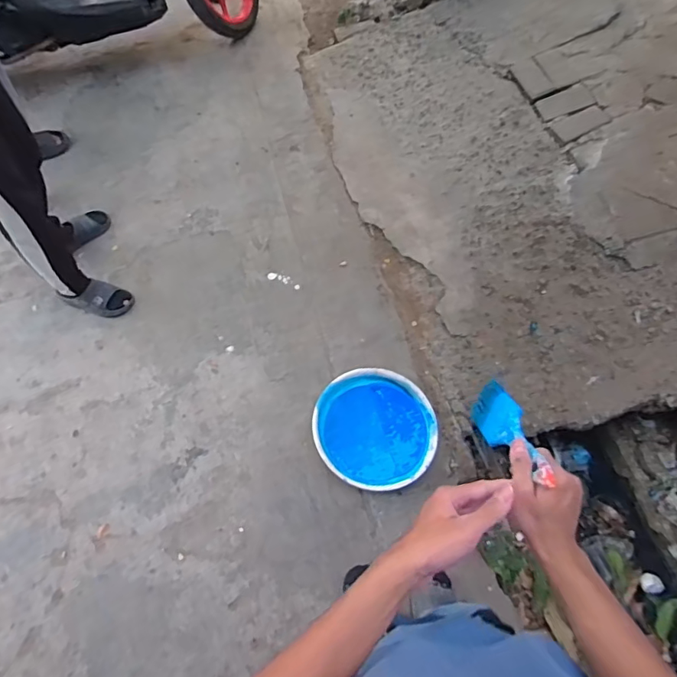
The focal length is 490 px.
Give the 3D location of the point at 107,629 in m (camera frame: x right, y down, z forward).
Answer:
(-0.627, 0.788, 1.324)

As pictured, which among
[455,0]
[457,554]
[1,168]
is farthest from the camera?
[455,0]

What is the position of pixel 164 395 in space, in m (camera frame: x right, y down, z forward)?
(-0.563, 0.185, 1.577)

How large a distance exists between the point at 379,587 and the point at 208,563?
108.8 centimetres

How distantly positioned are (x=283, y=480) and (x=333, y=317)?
1.879 feet

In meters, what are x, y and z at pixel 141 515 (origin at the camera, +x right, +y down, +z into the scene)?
(-0.573, 0.516, 1.419)

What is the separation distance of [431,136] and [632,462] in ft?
4.782

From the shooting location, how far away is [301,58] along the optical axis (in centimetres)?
232.2

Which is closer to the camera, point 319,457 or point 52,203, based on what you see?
point 319,457

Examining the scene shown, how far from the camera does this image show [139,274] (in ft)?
5.818

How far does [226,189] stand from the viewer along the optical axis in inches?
76.14

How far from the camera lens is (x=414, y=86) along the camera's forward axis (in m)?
2.166

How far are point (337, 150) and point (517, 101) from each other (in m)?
0.785

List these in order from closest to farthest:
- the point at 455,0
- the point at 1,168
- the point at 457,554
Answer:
1. the point at 457,554
2. the point at 1,168
3. the point at 455,0

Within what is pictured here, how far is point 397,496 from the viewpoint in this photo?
1.435 metres

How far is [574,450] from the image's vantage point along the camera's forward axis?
1793 millimetres

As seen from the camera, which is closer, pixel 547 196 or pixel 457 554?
pixel 457 554

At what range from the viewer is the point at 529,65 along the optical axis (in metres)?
2.110

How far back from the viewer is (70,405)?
1.576 m

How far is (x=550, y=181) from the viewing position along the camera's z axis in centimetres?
189.7

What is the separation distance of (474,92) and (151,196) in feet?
4.656

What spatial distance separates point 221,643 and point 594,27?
270.4cm

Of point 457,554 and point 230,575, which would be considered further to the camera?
point 230,575
